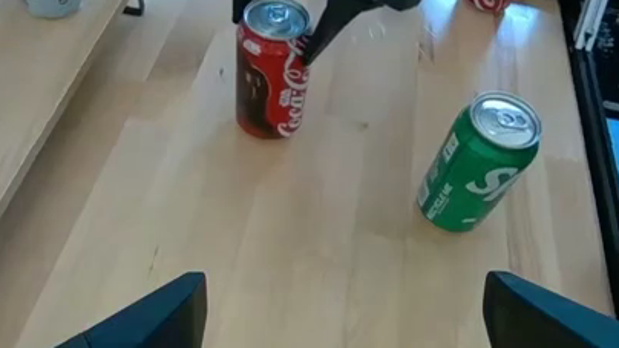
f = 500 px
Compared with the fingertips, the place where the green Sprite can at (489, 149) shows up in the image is higher.
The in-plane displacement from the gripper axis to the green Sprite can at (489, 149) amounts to 130 millimetres right and 28 millimetres down.
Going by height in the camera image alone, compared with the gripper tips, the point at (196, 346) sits lower.
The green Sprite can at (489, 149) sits 357 millimetres from the camera.
